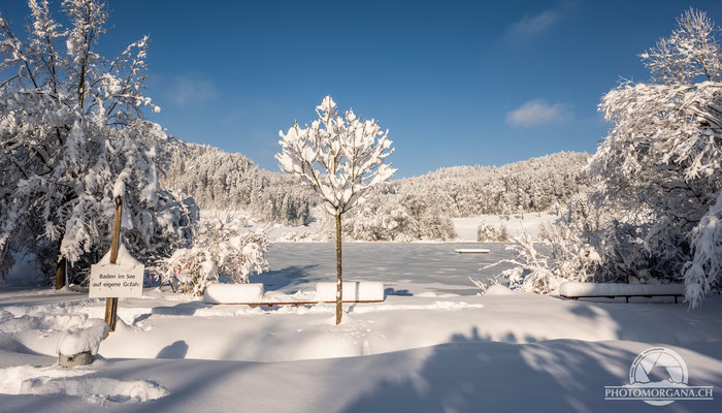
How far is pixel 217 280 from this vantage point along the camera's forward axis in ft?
36.3

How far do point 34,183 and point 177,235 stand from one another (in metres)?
4.27

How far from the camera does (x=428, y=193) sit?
70.6m

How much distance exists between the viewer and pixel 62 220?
1031 cm

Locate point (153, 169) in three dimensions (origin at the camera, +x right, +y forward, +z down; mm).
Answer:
(-6942, 11477, -1223)

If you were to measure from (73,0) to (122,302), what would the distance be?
33.8ft

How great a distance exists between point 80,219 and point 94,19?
7.08 m

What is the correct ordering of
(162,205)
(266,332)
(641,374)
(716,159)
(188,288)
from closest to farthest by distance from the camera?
1. (641,374)
2. (266,332)
3. (716,159)
4. (188,288)
5. (162,205)

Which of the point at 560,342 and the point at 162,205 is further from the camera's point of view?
the point at 162,205

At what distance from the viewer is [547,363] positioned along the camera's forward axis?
431 centimetres

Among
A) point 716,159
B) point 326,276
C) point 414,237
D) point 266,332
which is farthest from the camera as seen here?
point 414,237

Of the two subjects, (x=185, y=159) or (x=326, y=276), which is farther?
(x=326, y=276)

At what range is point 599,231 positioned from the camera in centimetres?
1159

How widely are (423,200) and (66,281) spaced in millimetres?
56037

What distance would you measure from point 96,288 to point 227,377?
11.4ft

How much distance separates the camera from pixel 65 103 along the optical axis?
10.7 metres

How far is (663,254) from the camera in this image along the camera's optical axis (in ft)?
36.8

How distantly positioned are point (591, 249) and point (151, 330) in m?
12.8

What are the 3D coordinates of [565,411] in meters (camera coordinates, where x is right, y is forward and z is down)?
(1.89, 3.17, 1.89)

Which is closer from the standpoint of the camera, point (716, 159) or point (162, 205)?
point (716, 159)

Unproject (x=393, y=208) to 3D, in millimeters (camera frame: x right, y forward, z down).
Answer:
(5739, 60688, 273)

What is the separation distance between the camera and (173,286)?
450 inches

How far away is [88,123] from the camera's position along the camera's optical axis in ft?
36.2
